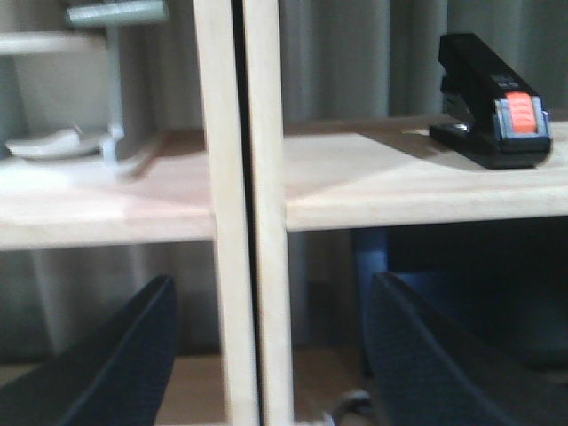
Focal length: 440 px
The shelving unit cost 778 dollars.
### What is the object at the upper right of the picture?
A black stapler

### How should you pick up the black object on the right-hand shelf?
Grip it gently around the sides of its body and lift it clear of the shelf before pulling it out.

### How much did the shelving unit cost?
778 dollars

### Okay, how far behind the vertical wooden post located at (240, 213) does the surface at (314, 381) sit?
Approximately 33 cm

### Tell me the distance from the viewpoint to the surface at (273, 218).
Approximately 26 cm

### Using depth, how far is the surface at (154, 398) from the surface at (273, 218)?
Approximately 17 cm

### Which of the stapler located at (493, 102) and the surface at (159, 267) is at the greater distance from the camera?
The surface at (159, 267)

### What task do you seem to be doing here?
Picking or placing items on shelves

